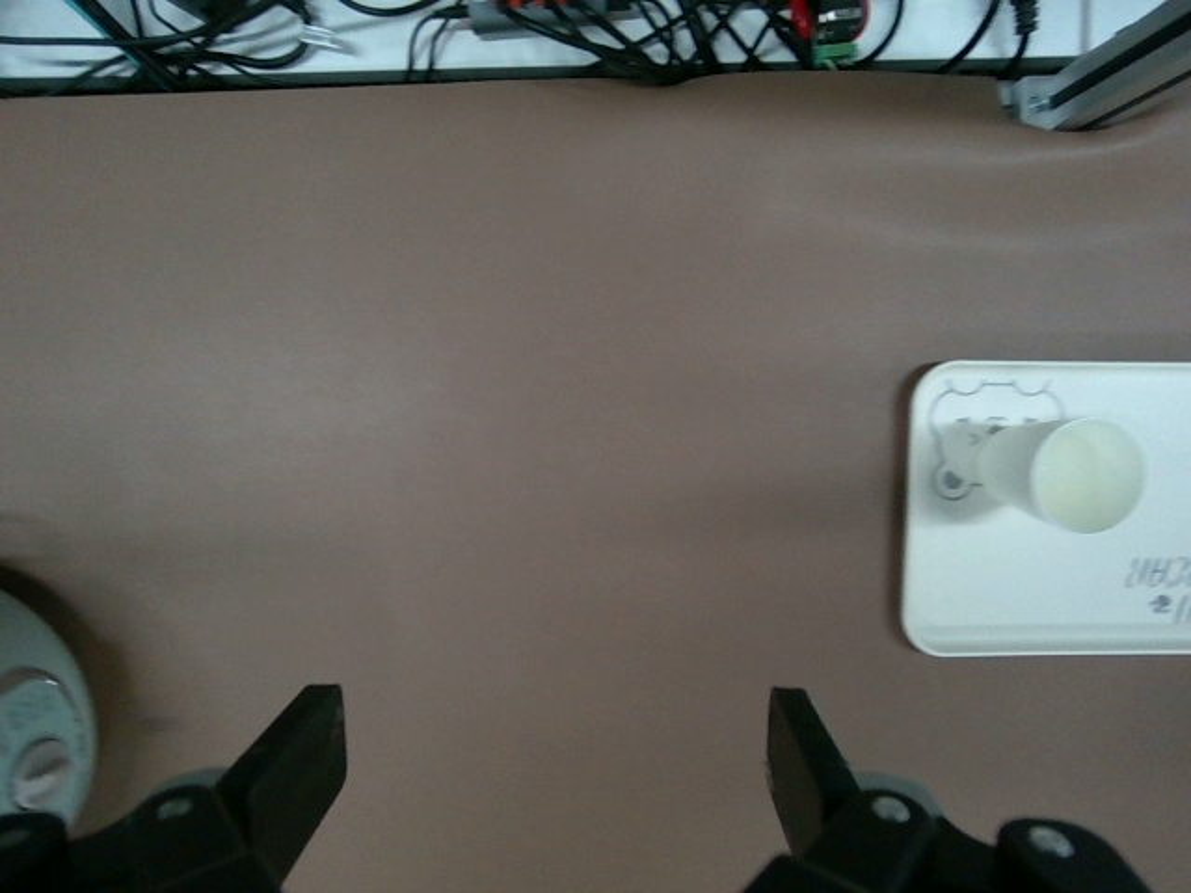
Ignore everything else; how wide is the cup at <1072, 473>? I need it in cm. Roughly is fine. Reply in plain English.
A grasp on the cup at <1072, 473> requires a jaw opening of about 7 cm.
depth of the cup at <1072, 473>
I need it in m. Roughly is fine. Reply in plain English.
The cup at <1072, 473> has a depth from the camera of 0.45 m.
